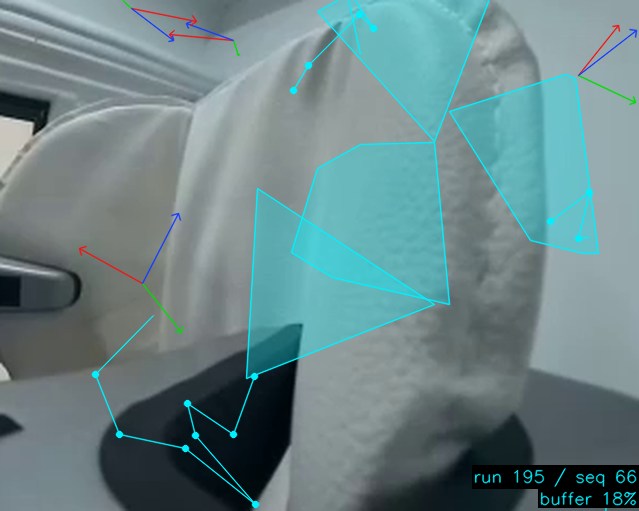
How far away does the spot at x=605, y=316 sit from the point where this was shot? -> 3.9 feet
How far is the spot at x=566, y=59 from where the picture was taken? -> 3.6 feet
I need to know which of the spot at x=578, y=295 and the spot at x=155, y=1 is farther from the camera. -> The spot at x=155, y=1
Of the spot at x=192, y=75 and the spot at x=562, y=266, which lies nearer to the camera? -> The spot at x=562, y=266
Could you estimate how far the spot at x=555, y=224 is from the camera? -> 4.1 feet
